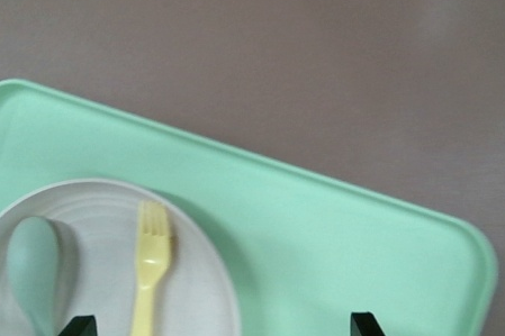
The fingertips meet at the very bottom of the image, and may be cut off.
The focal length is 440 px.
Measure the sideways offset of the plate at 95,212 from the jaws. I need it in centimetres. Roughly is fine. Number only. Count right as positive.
-10
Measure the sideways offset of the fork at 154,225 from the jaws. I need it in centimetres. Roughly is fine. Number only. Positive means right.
-6
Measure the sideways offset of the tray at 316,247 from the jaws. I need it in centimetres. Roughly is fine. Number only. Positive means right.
5
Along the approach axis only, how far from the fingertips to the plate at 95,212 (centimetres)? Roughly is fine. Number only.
14
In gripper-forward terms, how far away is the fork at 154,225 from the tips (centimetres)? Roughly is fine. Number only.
14
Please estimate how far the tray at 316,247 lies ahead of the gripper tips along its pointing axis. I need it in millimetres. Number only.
131
